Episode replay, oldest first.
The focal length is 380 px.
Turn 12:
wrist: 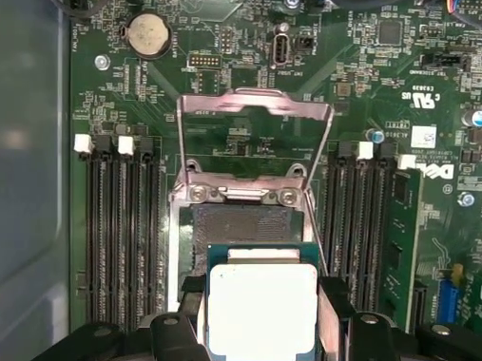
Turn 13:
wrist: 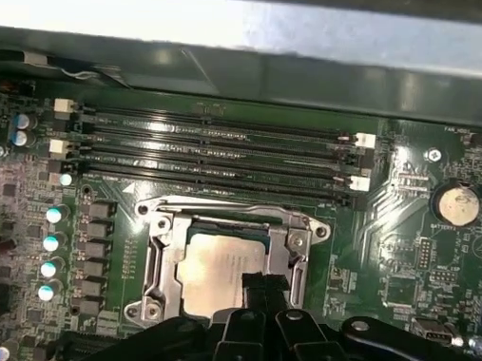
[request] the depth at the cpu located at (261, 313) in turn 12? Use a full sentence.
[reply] The distance between the camera and the cpu located at (261, 313) in turn 12 comes out to 5.6 in.
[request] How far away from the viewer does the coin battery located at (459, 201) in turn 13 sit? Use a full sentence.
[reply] Along the camera's viewing axis, the coin battery located at (459, 201) in turn 13 is 7.5 in out.
